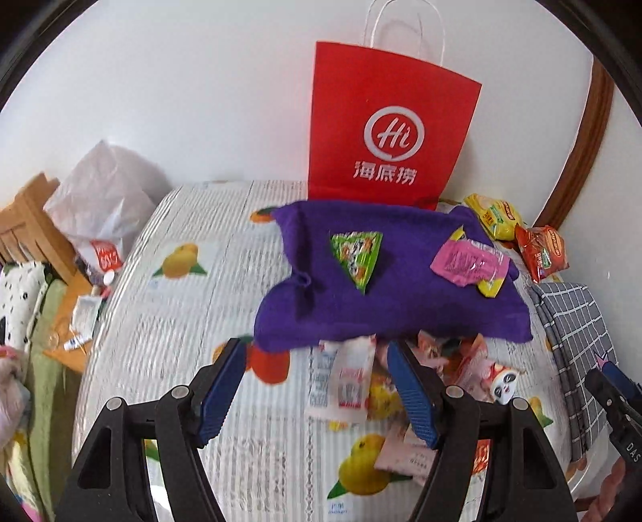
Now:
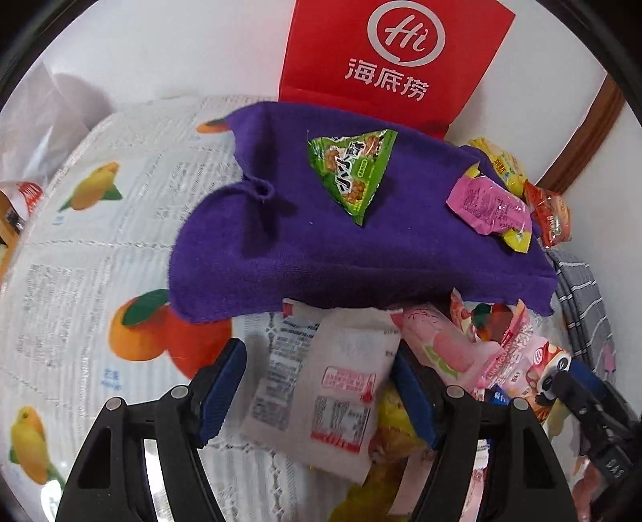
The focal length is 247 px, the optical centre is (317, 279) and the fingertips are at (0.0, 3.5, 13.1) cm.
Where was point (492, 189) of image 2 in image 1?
[468, 249]
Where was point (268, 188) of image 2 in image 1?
[307, 278]
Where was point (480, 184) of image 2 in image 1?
[459, 247]
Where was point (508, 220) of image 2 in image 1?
[482, 272]
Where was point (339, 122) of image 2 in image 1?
[351, 216]
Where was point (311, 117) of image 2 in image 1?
[332, 212]
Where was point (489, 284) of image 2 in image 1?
[463, 324]
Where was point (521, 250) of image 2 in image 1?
[490, 296]
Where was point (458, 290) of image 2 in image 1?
[428, 331]
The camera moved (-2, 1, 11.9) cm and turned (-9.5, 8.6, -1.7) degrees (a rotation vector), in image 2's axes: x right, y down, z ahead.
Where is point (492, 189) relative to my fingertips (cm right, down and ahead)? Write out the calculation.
In image 1: (468, 249)
Lens distortion: too large to triangulate
Depth by eye ≈ 21.3 cm
Right of the camera ≈ 19.7 cm
Down from the camera ≈ -10.1 cm
Offset = (right, down, depth) - fingertips = (19.7, -10.1, 21.3) - (0.0, 3.5, 13.1) = (19.7, -13.6, 8.2) cm
Between the fingers? no
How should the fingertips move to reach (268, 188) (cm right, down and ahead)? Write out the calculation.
In image 1: (307, 278)
Lens distortion: too large to triangulate
Depth by eye ≈ 14.0 cm
Right of the camera ≈ -2.9 cm
Down from the camera ≈ -5.5 cm
Offset = (right, down, depth) - fingertips = (-2.9, -5.5, 14.0) - (0.0, 3.5, 13.1) = (-2.9, -9.0, 0.9) cm
Between the fingers? no
